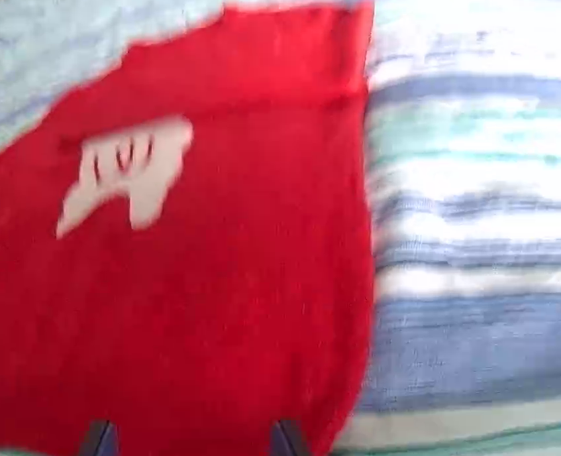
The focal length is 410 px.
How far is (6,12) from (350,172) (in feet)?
4.32

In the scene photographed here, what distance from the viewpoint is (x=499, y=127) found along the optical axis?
0.724 ft

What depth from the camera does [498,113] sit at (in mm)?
229

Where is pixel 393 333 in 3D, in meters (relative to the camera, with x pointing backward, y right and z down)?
(-0.157, 0.046, 0.040)

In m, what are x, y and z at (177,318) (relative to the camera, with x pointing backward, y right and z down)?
(-0.186, -0.048, 0.042)

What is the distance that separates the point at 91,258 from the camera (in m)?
0.23

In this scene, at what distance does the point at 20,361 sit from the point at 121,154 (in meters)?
0.17

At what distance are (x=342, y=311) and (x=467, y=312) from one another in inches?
2.14

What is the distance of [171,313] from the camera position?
189 mm

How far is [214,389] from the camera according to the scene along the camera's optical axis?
15.8cm

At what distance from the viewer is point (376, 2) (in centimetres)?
36.5

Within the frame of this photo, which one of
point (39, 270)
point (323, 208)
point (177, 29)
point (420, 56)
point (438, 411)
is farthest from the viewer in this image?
point (177, 29)

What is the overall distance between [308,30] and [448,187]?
0.22 metres

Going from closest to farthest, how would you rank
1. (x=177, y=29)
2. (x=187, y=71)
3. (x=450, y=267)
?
(x=450, y=267), (x=187, y=71), (x=177, y=29)

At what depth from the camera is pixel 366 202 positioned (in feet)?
0.67

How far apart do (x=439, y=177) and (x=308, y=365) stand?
0.395 ft

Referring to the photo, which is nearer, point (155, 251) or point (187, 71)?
point (155, 251)

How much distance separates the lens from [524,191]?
0.617 ft

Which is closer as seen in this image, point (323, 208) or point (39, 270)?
point (323, 208)

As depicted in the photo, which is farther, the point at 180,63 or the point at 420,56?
the point at 180,63

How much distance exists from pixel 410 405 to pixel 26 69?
78.0cm

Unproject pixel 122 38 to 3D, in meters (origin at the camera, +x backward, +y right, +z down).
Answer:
(-0.517, -0.204, -0.286)

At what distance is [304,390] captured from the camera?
149mm
